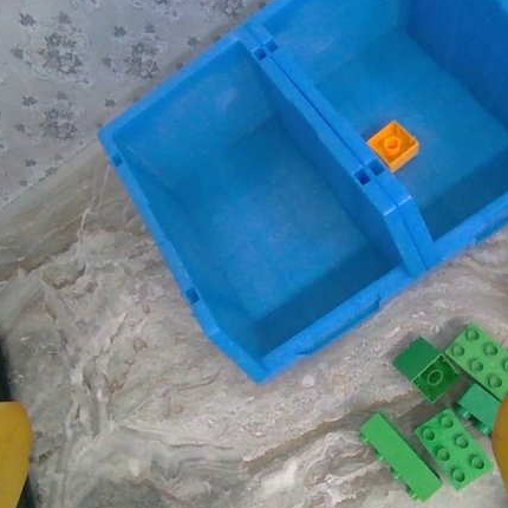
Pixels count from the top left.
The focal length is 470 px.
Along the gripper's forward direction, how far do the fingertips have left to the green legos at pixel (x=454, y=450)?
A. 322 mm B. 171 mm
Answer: B.
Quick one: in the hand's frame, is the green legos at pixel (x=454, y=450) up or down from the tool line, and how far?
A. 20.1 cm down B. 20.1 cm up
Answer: A.
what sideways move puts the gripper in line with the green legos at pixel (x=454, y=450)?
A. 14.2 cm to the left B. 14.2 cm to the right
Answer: B.
